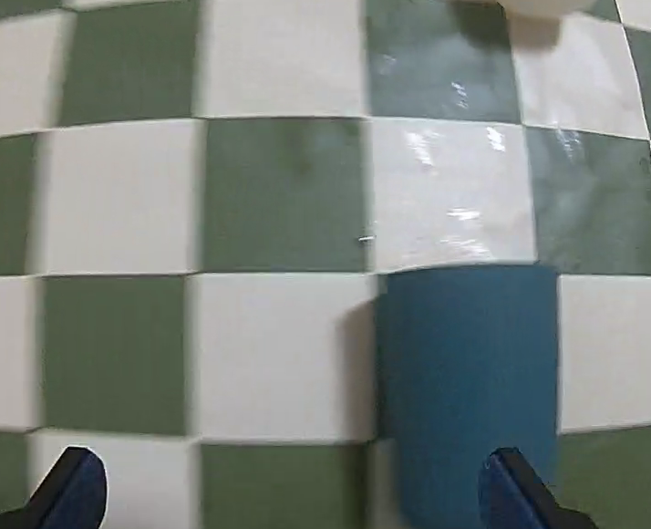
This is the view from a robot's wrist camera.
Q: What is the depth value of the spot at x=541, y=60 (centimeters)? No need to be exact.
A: 28
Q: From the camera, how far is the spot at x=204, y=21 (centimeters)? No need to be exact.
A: 28
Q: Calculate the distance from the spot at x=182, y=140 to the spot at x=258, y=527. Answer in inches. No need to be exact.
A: 8
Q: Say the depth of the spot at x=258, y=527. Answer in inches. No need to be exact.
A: 9
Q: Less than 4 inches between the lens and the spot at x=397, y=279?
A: No
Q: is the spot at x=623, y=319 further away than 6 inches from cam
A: Yes
